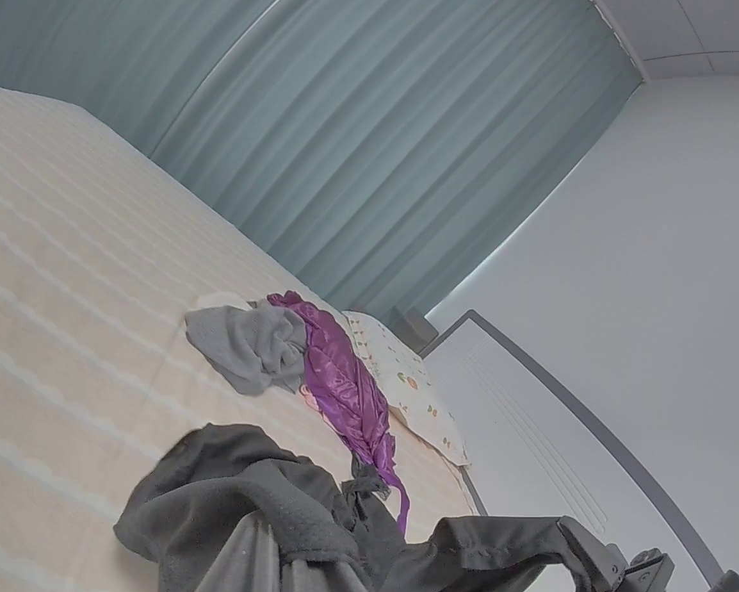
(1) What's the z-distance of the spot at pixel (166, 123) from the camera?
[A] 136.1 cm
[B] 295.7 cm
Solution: A
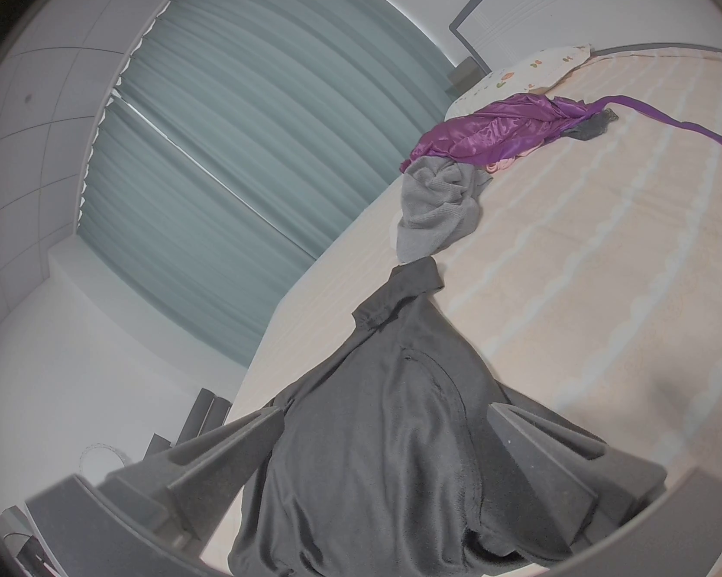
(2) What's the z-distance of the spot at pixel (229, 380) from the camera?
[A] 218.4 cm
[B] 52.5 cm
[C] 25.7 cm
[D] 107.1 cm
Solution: A
